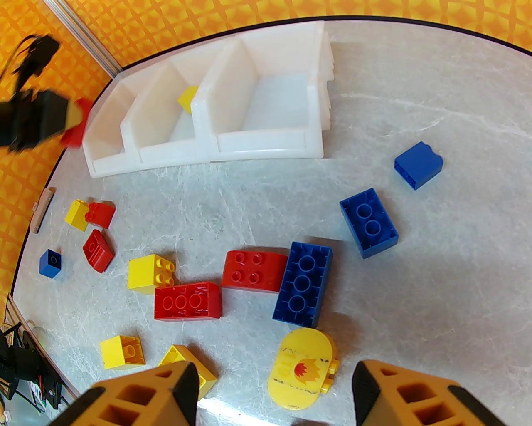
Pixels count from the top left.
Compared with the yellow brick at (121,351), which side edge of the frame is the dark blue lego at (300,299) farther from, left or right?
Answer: Left.
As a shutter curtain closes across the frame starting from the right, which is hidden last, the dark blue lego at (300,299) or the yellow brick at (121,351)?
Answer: The yellow brick.
